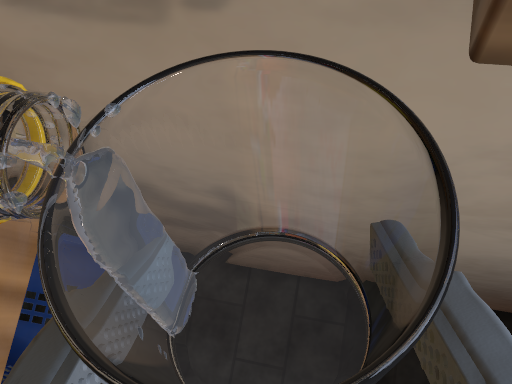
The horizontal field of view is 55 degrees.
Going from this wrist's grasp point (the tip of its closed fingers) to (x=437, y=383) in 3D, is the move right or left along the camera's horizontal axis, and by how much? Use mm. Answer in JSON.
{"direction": "right", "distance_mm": 37}

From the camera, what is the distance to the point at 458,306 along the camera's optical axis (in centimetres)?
11.0

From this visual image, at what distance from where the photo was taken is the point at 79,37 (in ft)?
0.844

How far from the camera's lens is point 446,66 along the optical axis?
22.0 centimetres

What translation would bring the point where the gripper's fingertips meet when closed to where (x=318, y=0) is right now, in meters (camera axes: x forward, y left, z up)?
(0.023, -0.022, 0.095)

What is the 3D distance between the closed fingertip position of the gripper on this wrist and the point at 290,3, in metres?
0.101

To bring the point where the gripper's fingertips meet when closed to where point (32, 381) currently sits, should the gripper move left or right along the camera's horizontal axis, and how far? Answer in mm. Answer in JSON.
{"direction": "left", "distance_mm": 47}

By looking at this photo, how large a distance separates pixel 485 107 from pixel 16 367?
0.240 metres

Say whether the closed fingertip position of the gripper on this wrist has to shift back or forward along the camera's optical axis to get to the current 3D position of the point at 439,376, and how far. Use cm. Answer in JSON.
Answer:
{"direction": "back", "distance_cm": 6.5}

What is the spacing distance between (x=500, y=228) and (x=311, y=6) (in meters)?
0.408

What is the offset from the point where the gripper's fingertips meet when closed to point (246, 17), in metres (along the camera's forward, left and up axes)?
(0.044, 0.007, 0.096)

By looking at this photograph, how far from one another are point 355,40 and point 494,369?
0.158m

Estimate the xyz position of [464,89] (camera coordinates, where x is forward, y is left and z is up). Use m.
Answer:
(0.238, -0.102, 0.050)

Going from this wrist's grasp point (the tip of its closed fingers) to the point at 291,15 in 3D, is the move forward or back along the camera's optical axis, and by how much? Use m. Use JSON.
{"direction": "forward", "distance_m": 0.036}

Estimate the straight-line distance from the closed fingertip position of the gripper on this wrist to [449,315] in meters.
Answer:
0.073

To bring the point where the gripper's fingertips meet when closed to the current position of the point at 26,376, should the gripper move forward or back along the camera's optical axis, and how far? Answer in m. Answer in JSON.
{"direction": "back", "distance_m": 0.068}

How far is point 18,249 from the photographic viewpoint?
1.338 feet

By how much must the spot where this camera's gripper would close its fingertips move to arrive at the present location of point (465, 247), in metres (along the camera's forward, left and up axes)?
(0.486, -0.278, -0.054)

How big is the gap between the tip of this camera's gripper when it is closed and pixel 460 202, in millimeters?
327

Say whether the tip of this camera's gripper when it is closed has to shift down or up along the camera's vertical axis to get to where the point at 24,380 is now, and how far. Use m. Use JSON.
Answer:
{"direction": "down", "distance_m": 0.018}
